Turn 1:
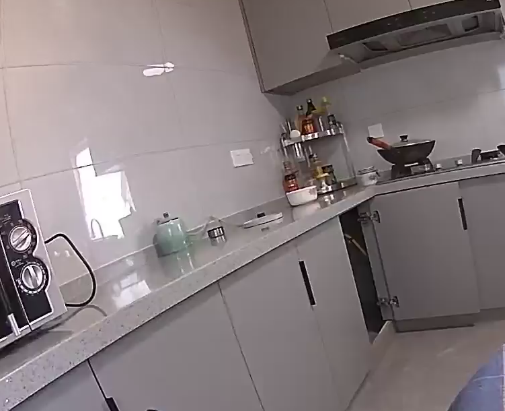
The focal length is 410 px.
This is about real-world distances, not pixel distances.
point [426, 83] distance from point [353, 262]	1.2 m
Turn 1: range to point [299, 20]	2.3 m
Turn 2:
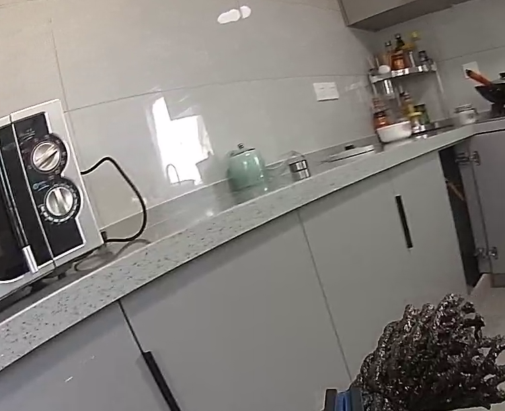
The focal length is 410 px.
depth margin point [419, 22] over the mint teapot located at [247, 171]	0.8 m
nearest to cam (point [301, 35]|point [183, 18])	point [183, 18]
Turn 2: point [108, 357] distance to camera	0.5 m
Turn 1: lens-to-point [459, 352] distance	1.6 m
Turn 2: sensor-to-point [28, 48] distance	1.0 m
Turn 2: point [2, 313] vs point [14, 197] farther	point [14, 197]
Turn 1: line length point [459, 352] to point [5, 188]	1.9 m
